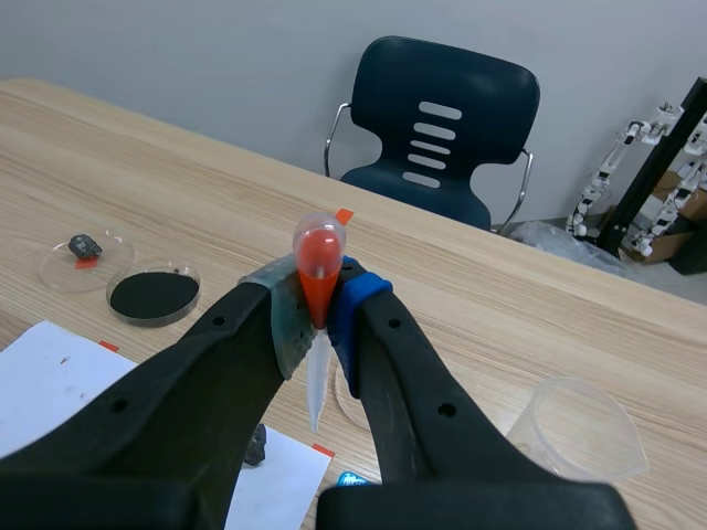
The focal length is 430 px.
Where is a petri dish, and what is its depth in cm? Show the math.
Position in the image: (156, 293)
Opposite edges: (106, 292), (199, 292)
Span in pixels = 199 - 106 = 93 px
Real span ≈ 9.0 cm
Depth = focal length * real span / span in pixels = 430 * 9.0 / 93 = 41.6 cm
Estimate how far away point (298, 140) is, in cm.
138.4
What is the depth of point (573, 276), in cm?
55.9
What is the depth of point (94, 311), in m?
0.413
